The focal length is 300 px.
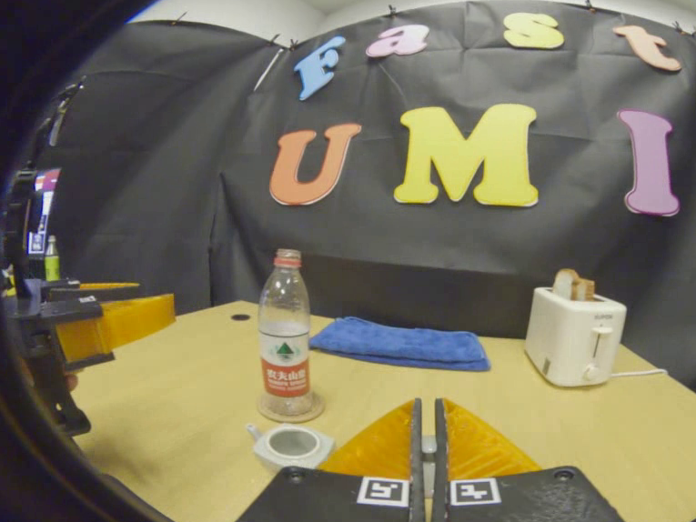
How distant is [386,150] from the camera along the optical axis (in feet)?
2.457

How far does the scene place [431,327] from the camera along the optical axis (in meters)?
0.681

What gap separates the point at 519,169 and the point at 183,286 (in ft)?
3.696

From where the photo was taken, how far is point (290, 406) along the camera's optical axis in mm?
334

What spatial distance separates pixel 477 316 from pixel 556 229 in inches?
11.56

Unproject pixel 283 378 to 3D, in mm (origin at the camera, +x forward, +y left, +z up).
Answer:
(332, 88, -160)

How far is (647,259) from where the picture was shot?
0.376 m

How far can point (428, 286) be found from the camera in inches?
26.31

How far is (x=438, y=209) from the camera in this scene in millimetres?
660

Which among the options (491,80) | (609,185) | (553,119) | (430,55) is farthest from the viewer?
(430,55)

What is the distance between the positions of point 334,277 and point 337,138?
0.477m

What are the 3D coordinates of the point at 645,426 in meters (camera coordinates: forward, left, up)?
(0.159, -0.347, -0.245)

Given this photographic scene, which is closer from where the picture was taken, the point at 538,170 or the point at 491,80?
the point at 538,170

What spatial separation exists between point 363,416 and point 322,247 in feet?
1.832

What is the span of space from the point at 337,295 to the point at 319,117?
0.666 meters

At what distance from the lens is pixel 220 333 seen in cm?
65.9

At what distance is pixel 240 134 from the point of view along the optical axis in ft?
3.523

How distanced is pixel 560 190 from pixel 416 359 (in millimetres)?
511

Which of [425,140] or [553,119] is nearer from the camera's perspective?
[553,119]

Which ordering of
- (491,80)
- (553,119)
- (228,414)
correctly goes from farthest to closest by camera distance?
(491,80), (553,119), (228,414)

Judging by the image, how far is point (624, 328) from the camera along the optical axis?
42.0cm

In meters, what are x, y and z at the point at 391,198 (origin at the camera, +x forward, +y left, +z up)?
(0.726, -0.106, 0.180)

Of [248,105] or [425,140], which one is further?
[248,105]
